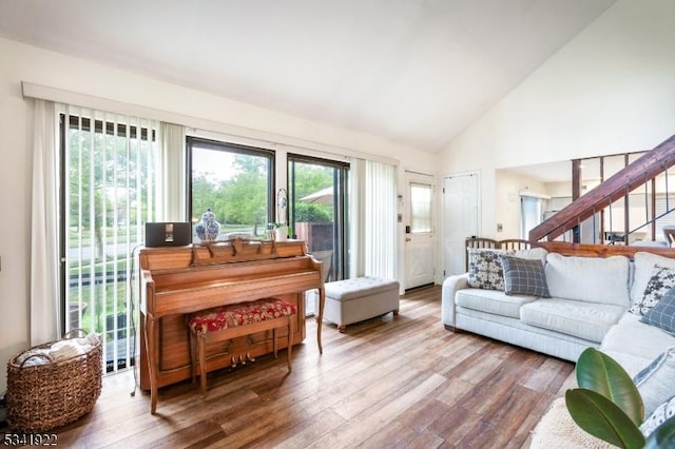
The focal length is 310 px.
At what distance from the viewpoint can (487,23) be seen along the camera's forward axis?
3.25m

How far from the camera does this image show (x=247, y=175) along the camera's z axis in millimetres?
3285

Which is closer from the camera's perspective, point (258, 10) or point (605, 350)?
point (605, 350)

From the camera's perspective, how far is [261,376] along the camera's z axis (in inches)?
95.0

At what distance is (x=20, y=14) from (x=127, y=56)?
57cm

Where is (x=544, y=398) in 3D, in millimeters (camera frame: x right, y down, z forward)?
(1420, 1196, 2105)

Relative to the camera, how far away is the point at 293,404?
2.05 meters

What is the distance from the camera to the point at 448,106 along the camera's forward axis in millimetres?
4465

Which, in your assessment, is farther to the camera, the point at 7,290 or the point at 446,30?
the point at 446,30

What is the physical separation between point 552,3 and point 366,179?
110 inches

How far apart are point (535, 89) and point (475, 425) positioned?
453 cm

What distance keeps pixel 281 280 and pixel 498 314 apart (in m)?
2.13

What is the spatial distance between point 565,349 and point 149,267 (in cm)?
337

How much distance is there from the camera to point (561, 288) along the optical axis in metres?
3.04

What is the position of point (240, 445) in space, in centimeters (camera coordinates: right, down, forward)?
(-53, 121, 168)

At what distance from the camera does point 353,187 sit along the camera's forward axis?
4.14m

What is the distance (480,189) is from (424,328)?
8.95 ft

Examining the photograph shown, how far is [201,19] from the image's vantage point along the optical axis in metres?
2.29

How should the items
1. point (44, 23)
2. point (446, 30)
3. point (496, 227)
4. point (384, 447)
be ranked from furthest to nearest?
point (496, 227), point (446, 30), point (44, 23), point (384, 447)

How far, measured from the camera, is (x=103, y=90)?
2357 mm

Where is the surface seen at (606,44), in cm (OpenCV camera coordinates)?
(334, -223, 380)

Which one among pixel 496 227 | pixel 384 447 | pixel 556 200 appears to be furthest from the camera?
pixel 556 200
